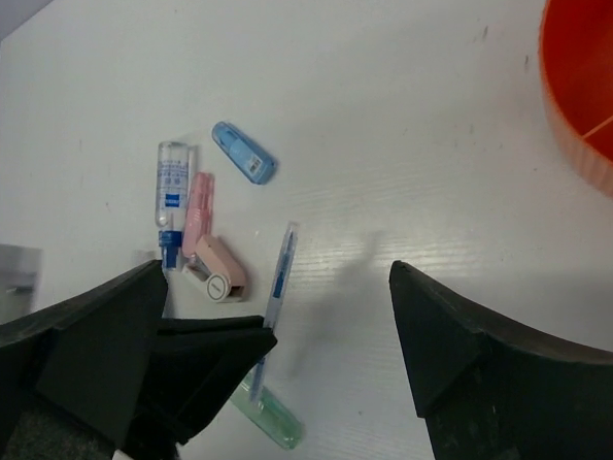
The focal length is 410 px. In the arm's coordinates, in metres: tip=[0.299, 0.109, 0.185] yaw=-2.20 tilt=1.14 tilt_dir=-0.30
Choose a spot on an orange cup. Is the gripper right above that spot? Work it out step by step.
Orange cup: pixel (577, 21)
Going straight down, the gripper lands at: (419, 279)
Error right in the image ≈ 0.102 m
Error up in the image ≈ 0.121 m
Image right, in the arm's axes = (cos(yaw), sin(yaw)) = (cos(-2.20), sin(-2.20)) = (-0.589, -0.808)
Image up, in the arm's axes = (-sin(yaw), cos(yaw)) = (0.808, -0.589)
Move = error right * image right + error up * image up = 0.102 * (-0.589, -0.808) + 0.121 * (0.808, -0.589) = (0.038, -0.154) m
New position = tip + move = (0.299, 0.109) + (0.038, -0.154) = (0.337, -0.045) m
Distance to move = sqrt(0.038^2 + (-0.154)^2) = 0.159 m
Lined up (within 0.02 m)? 0.159 >= 0.02, so no
